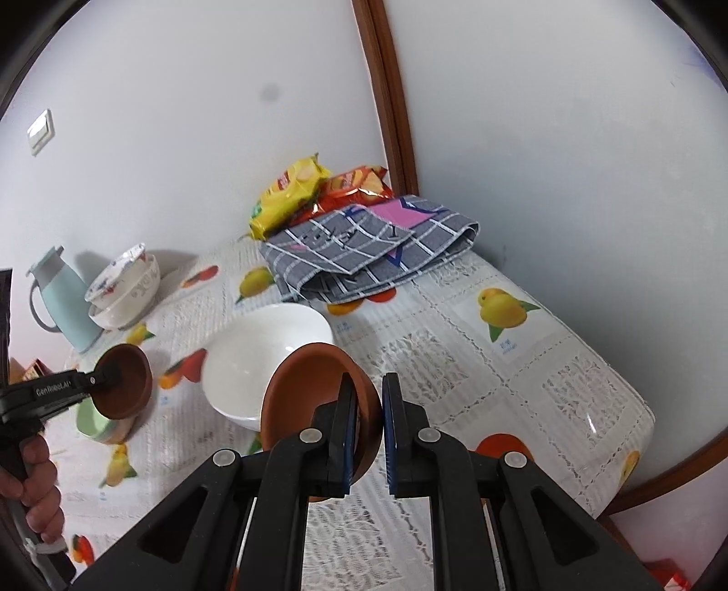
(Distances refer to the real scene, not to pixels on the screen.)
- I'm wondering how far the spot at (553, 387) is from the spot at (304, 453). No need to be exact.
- 22 cm
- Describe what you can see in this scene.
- A gripper holds a brown bowl above a table with a fruit-patterned cover, close to a white bowl. A second gripper, held by a hand, has another brown bowl on the left, near a jug and some stacked white bowls. Yellow and red snack packets and a folded checked cloth lie at the back against the wall.
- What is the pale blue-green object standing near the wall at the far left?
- It is a jug with a dark handle.
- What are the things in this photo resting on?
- They are on a table covered with a pale, fruit-patterned cloth.
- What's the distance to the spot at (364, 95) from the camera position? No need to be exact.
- 51 cm
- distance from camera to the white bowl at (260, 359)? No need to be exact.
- 26 cm
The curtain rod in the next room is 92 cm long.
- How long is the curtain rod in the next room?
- The curtain rod is 92 cm long.
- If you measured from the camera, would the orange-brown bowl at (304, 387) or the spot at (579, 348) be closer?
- the orange-brown bowl at (304, 387)
